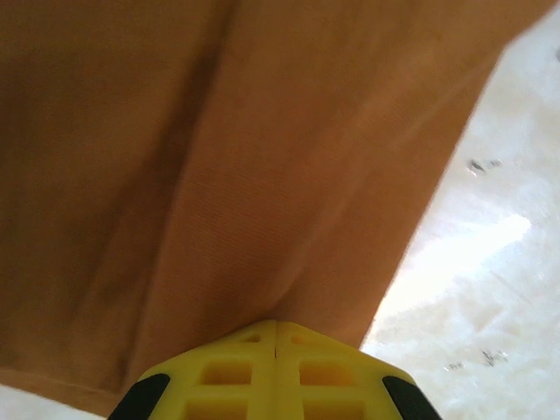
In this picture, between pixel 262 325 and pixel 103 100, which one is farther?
pixel 103 100

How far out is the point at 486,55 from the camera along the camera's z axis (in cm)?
12.6

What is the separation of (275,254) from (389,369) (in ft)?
0.161

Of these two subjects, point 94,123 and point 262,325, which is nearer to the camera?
point 262,325

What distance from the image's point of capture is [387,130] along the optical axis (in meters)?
0.120

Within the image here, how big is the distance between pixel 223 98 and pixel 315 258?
0.060 meters

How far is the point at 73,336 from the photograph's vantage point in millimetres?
126

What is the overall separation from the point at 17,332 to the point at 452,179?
175 millimetres

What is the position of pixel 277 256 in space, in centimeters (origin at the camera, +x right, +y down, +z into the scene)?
(0.1, 1.4, 10.7)

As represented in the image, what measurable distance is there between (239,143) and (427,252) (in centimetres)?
9.0

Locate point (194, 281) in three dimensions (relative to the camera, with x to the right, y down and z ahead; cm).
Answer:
(-2.4, 2.1, 10.5)

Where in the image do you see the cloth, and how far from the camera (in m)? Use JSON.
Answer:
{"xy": [262, 157], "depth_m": 0.105}

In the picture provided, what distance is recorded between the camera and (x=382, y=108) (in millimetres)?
117

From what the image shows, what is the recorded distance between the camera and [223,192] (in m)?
0.104

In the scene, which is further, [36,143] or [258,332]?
[36,143]

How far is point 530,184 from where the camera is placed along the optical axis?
137 millimetres

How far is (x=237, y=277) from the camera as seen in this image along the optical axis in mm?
105

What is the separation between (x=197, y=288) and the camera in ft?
0.343
